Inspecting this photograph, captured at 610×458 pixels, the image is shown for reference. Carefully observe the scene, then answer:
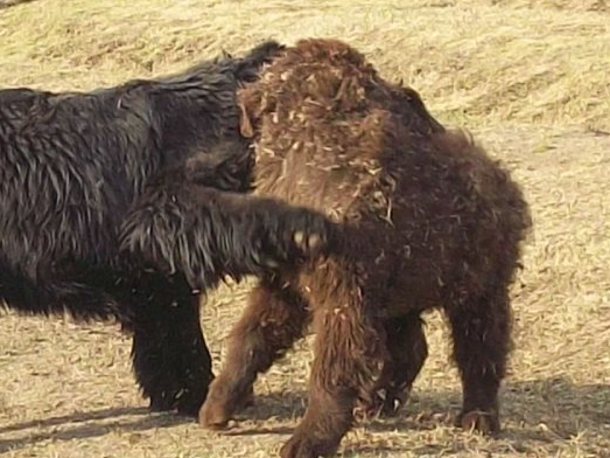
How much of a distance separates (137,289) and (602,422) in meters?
1.98

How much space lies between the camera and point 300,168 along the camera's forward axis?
19.5 ft

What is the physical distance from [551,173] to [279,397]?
412 centimetres

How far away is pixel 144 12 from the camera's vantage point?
18.2 meters

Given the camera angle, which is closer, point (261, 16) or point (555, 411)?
point (555, 411)

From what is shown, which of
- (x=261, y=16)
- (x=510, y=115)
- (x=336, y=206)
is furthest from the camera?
(x=261, y=16)

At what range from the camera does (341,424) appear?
18.8 ft

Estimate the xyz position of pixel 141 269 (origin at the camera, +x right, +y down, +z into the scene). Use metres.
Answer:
(-0.64, 0.16, 6.22)

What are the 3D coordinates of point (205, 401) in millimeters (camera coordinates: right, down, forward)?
(-399, 692, 6421)

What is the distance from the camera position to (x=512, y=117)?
13.0m

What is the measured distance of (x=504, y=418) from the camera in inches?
257

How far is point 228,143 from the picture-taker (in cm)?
622

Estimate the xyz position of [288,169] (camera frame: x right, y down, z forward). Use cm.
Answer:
(-6, -22, 599)

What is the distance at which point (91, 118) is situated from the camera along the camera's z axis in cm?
634

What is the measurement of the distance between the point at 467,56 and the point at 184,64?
3201 mm

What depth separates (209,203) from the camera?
5986 mm

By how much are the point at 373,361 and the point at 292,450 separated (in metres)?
0.43

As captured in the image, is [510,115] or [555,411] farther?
[510,115]

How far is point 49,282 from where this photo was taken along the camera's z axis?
6213mm

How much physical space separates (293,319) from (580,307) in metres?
2.52

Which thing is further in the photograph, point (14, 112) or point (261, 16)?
point (261, 16)

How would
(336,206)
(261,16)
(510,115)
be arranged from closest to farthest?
(336,206) → (510,115) → (261,16)

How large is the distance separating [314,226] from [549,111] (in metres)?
7.55
